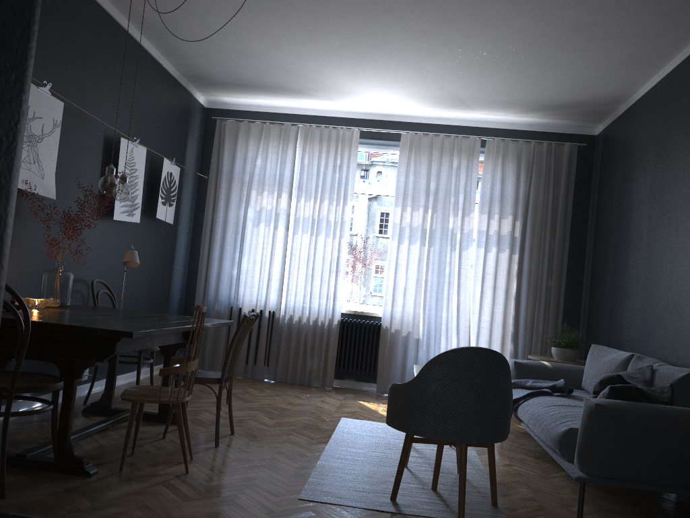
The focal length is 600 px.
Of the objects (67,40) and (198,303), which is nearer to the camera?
(67,40)

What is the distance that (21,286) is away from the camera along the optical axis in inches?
151

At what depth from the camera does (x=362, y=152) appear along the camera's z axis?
679cm

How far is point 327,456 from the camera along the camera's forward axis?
3.62m

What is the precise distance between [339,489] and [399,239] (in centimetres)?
357

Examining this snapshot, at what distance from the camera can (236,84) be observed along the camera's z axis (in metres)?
6.06

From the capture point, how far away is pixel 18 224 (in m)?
3.76

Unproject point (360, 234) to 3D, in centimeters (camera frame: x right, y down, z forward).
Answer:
(17, -39, 674)

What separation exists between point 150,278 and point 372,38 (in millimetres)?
3029

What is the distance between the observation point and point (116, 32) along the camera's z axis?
4.71 metres

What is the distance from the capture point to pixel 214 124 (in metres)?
6.76

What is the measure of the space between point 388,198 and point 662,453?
171 inches

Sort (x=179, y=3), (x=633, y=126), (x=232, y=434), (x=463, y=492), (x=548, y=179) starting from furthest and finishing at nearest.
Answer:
(x=548, y=179) → (x=633, y=126) → (x=179, y=3) → (x=232, y=434) → (x=463, y=492)

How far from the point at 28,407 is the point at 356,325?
3271 mm

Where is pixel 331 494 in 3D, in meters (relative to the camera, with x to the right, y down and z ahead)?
(-0.07, 1.11, 2.95)

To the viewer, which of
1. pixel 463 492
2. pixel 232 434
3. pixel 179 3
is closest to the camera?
pixel 463 492

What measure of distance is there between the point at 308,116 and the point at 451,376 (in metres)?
4.55

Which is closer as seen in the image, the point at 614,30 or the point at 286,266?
the point at 614,30

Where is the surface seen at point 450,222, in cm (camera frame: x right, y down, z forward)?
(110, -48, 625)

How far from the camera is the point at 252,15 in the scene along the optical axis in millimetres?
4472

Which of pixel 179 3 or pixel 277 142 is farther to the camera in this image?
pixel 277 142

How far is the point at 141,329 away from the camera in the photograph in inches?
113

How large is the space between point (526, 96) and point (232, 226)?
328 cm
